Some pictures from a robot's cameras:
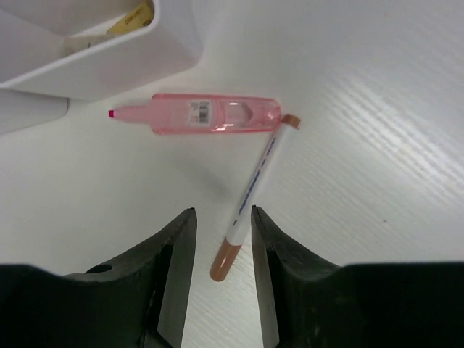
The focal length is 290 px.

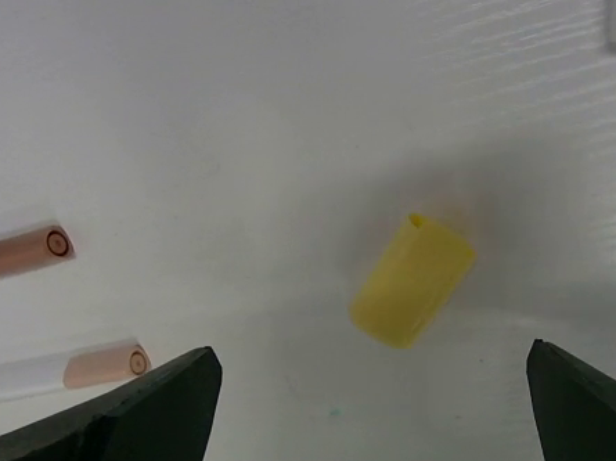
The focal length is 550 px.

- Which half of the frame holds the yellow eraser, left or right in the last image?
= right
